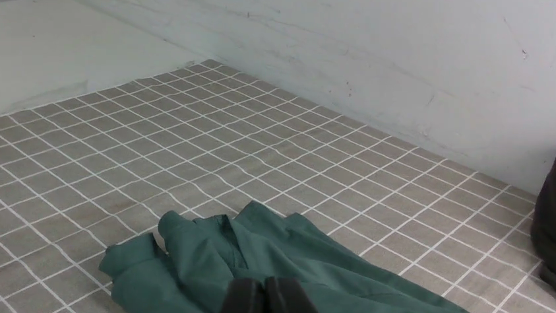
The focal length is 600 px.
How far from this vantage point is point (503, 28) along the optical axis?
0.799m

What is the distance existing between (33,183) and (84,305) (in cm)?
23.8

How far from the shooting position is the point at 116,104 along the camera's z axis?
0.959 meters

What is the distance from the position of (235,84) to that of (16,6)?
669 mm

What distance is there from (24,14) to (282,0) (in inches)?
26.27

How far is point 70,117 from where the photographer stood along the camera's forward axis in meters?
0.905

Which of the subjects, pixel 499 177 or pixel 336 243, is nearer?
pixel 336 243

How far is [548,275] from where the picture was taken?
2.160ft

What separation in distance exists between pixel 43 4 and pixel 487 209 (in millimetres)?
1138

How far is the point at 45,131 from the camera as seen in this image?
33.79 inches

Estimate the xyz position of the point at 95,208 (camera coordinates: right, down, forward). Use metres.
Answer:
(-0.216, 0.062, 0.700)

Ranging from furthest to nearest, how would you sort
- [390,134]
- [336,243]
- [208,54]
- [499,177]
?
[208,54] → [390,134] → [499,177] → [336,243]

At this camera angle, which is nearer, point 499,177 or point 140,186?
point 140,186

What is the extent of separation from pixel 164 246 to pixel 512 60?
0.510 metres

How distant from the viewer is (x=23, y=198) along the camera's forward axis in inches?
27.75

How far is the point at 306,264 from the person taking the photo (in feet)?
2.014

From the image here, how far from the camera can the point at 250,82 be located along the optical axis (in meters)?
1.096

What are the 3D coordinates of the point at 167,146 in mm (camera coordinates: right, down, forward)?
(-159, -14, 850)

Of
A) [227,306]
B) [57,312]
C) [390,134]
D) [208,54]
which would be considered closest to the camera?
[227,306]

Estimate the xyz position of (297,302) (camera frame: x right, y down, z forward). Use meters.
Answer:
(0.003, 0.025, 0.103)

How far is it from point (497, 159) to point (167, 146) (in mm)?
468

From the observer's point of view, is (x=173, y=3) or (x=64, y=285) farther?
(x=173, y=3)

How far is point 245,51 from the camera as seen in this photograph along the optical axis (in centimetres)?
113.1
